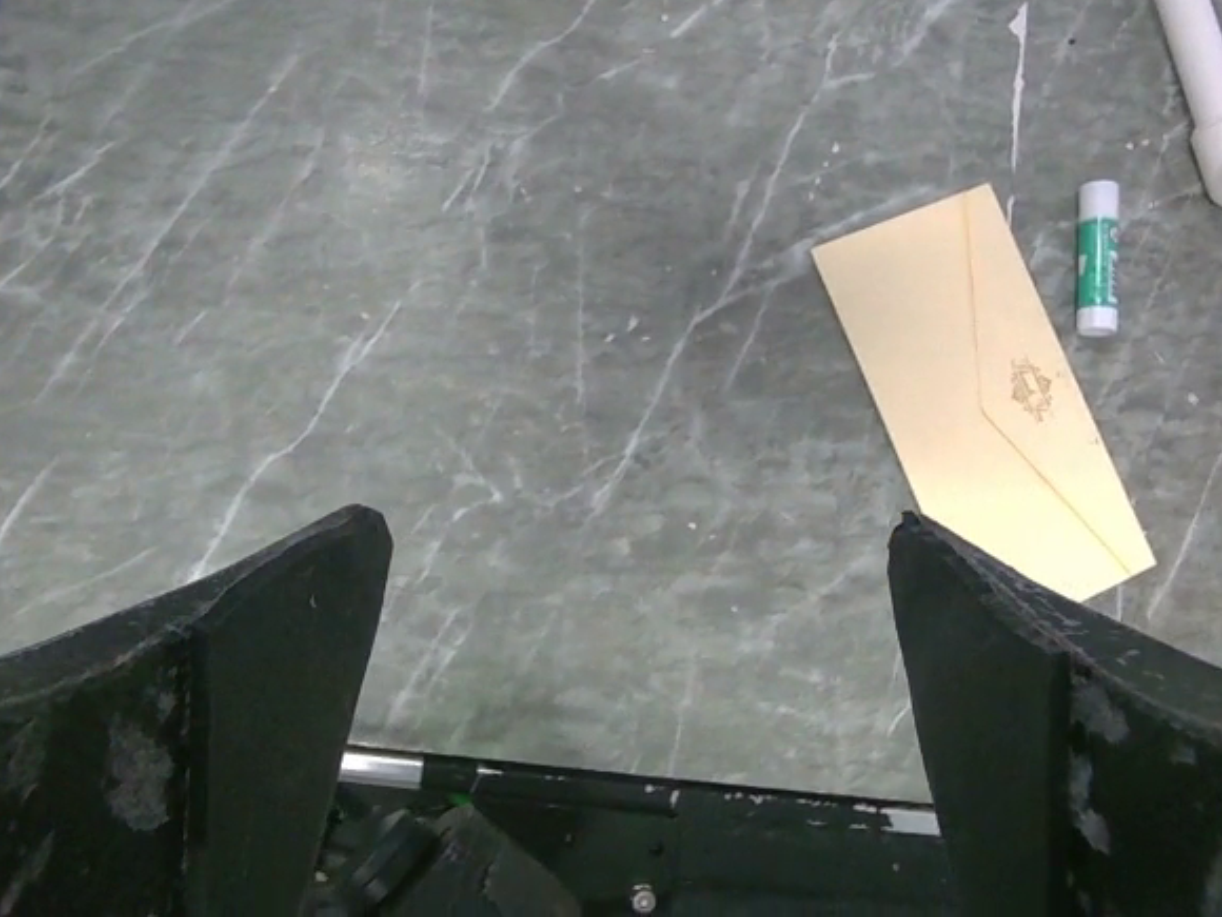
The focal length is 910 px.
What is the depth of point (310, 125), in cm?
43.3
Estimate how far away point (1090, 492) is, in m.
0.47
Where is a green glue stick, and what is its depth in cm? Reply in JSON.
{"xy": [1094, 310], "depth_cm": 47.2}
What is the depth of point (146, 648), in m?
0.09
